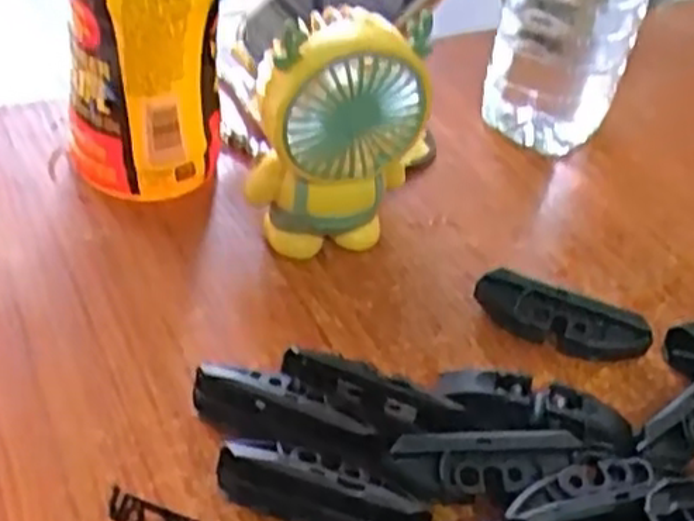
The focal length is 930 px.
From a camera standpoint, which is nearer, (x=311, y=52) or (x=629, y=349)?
(x=311, y=52)

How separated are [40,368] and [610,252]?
265mm

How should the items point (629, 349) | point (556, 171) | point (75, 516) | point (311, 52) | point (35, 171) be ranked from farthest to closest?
point (556, 171) → point (35, 171) → point (629, 349) → point (311, 52) → point (75, 516)

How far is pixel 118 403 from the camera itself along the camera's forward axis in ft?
1.128

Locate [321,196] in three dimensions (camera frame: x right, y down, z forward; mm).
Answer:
(-11, -27, 395)

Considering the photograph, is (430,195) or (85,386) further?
(430,195)

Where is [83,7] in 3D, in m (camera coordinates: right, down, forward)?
(-0.107, -0.103, 0.374)

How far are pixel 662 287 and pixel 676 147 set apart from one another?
111 millimetres

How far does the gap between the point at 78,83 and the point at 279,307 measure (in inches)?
5.28

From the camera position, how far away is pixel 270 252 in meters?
0.416

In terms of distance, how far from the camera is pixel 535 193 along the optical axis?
480 mm

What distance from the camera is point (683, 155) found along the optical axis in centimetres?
50.0

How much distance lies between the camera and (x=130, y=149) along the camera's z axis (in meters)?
0.411

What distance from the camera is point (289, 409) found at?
334mm

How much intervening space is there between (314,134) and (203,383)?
0.354ft

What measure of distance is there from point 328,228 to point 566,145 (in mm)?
173

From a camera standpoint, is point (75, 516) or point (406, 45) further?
point (406, 45)

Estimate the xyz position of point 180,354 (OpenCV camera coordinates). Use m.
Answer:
(-0.066, 0.037, 0.364)

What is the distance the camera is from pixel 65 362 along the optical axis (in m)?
0.355

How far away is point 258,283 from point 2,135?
0.521 feet

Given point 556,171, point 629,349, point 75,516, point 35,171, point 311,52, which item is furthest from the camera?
point 556,171

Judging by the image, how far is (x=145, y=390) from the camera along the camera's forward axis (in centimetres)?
34.9

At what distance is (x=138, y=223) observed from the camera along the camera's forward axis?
0.426 meters
